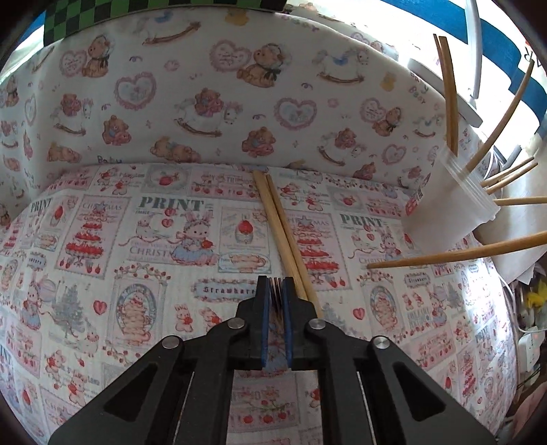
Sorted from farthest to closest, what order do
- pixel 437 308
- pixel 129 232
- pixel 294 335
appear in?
pixel 437 308
pixel 129 232
pixel 294 335

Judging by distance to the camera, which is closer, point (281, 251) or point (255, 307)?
point (255, 307)

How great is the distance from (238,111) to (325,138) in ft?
0.281

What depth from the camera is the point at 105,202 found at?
0.134m

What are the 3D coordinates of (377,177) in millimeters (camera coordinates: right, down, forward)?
(132, -65, 235)

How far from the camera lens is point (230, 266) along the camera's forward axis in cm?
13.4

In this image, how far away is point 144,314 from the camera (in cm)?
10.0

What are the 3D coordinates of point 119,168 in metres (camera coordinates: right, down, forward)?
(-0.144, -0.057, 0.155)

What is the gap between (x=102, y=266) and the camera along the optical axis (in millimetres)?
106

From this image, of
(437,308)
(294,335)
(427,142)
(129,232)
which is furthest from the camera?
(427,142)

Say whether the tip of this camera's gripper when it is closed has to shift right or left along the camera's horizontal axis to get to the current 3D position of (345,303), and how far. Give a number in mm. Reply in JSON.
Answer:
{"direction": "right", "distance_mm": 53}

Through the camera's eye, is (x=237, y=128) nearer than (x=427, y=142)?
Yes

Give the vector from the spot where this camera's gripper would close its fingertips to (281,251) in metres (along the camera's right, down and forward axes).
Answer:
(0.007, -0.018, 0.019)

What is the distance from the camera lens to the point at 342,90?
139 millimetres

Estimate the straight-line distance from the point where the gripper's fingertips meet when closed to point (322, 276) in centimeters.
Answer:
4.0

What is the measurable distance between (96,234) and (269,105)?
169mm

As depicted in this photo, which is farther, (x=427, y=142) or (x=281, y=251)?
(x=427, y=142)

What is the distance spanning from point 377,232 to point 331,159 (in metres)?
0.089

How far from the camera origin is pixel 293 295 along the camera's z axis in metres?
0.101

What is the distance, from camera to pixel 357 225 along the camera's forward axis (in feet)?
0.617

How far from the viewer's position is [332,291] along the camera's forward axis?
141mm

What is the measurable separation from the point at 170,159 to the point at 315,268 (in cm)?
15.9

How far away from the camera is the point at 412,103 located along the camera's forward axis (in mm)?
147

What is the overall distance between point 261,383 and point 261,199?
0.139 metres

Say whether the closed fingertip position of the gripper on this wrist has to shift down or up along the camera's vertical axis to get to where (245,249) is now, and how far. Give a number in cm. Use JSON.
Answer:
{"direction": "up", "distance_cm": 2.0}

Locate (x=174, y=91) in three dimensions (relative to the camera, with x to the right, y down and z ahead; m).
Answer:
(-0.073, -0.102, 0.120)

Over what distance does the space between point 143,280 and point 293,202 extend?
135 mm
